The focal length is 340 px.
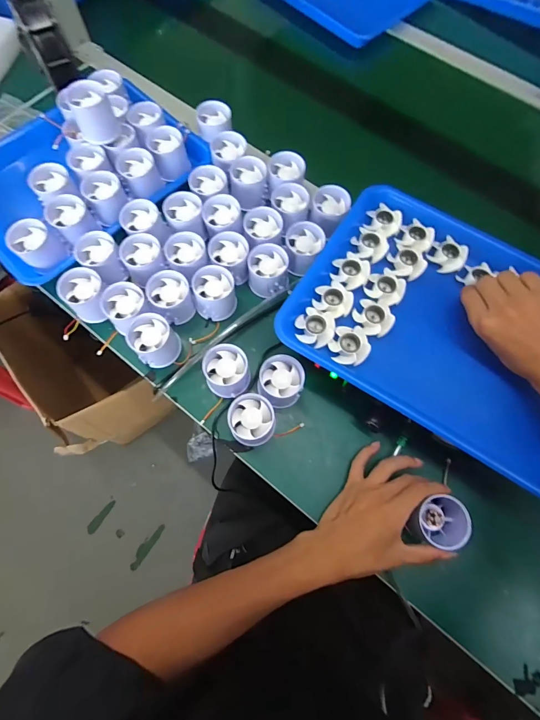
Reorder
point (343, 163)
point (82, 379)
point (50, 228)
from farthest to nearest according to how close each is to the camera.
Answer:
point (82, 379)
point (343, 163)
point (50, 228)

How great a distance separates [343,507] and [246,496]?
198 millimetres

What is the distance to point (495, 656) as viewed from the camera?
0.363 m

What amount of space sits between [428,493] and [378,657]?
0.924 ft

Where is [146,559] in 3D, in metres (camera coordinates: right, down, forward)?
(-0.370, 0.599, 1.031)

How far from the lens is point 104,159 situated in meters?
0.493

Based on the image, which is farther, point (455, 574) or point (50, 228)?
point (50, 228)

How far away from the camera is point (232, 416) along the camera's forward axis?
1.302 ft

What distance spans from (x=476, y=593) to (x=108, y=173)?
0.704 meters

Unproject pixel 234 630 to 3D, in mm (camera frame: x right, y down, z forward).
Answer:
(-35, 262, 332)

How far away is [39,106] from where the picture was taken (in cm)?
58.5

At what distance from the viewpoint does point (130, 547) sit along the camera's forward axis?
1.033 m

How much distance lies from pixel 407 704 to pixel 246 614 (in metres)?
0.284

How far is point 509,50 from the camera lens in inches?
26.12

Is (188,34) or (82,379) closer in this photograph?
(188,34)

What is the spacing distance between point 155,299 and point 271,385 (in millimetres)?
185

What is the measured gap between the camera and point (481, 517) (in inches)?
15.91

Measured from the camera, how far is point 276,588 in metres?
0.346

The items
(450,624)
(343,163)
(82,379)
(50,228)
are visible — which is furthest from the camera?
(82,379)

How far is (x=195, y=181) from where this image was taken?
49.4 cm

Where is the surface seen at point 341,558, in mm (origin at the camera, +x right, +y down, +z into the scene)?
(73, 202, 350)

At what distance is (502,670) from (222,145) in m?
0.730

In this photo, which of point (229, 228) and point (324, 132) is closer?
point (229, 228)
